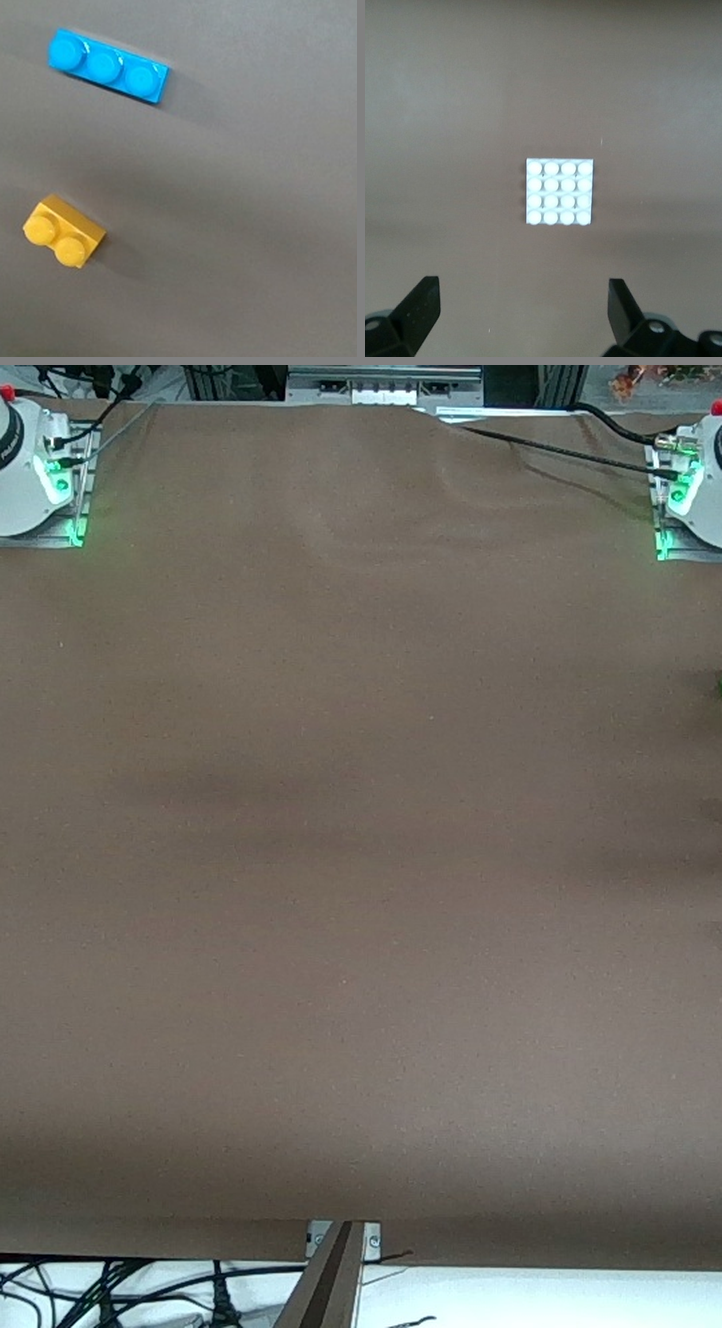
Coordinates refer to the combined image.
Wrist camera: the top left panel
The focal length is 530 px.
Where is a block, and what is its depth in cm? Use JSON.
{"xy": [63, 233], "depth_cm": 46.3}
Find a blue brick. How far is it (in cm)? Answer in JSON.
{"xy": [109, 66], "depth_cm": 41.0}
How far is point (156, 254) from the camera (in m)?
0.51
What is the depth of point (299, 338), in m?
0.52
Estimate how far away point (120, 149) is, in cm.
48.1
